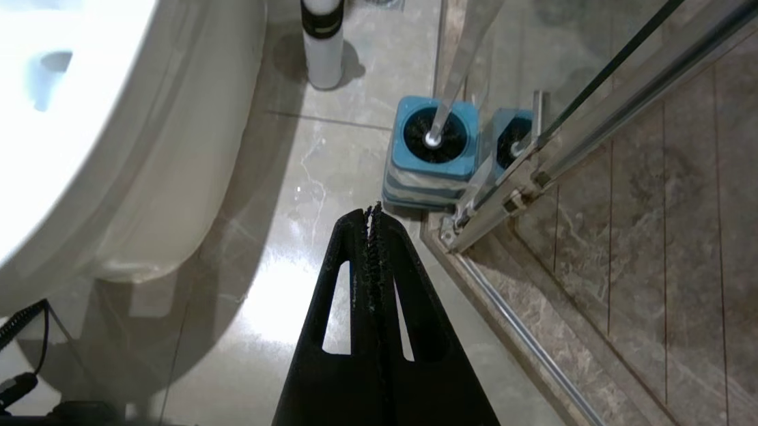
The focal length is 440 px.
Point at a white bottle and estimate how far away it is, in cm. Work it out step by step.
Pixel: (317, 29)
Opposite edges: (304, 44), (342, 44)
Apparent span = 342 - 304 = 38 px
True span ≈ 5.7 cm
Distance = focal length * true span / apparent span = 440 * 5.7 / 38 = 66.0 cm
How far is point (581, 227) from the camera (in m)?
0.653
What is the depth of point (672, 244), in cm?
64.8
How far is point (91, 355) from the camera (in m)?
0.666
